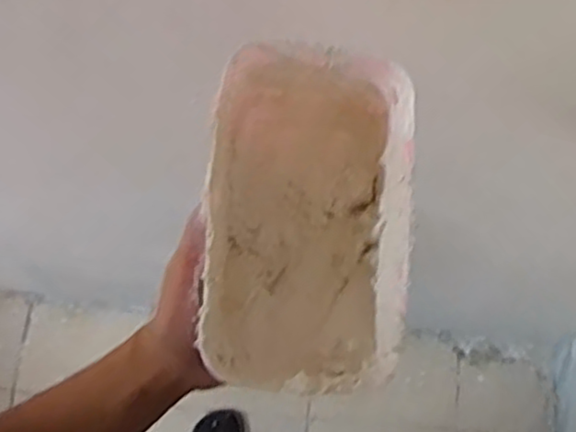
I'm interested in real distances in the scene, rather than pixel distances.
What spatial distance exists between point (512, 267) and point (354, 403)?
1.359 feet

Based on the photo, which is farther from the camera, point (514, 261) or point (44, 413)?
point (514, 261)

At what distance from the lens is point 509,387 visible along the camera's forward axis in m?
1.409

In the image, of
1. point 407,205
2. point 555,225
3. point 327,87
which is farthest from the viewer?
point 555,225

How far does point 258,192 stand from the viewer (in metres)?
0.442

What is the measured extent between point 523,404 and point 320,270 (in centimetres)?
110.6

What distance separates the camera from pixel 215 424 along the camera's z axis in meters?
1.367

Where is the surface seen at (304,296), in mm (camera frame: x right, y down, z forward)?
(10, 48, 432)

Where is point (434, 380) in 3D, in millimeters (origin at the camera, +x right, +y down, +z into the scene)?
(294, 332, 1435)

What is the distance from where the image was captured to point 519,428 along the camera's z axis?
138.6 centimetres

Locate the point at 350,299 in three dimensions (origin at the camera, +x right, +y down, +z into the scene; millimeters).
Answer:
(38, 50, 430)

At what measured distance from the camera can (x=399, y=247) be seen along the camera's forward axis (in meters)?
0.392

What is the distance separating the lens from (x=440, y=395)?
1.429 meters

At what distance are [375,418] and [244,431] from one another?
25.9cm

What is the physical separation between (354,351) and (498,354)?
3.634ft

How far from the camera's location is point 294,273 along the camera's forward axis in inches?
17.35

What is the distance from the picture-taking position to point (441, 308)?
142.7 centimetres

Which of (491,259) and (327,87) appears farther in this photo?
(491,259)

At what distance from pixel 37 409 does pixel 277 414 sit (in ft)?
3.312

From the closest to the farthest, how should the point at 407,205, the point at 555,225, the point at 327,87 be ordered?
1. the point at 407,205
2. the point at 327,87
3. the point at 555,225

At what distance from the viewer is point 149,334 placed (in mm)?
445

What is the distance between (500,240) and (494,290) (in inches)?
4.25

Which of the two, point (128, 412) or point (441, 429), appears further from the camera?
point (441, 429)
